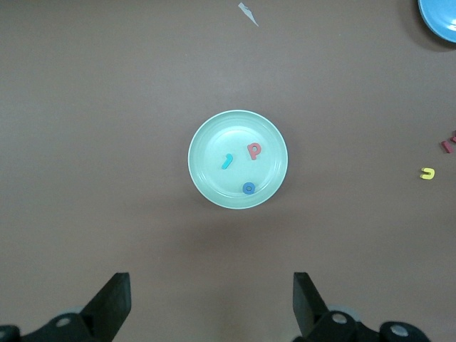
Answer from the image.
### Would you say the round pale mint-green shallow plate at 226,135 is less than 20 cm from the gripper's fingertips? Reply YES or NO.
NO

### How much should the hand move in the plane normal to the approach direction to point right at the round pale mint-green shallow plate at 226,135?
right by 0.3 cm; up by 10.6 cm

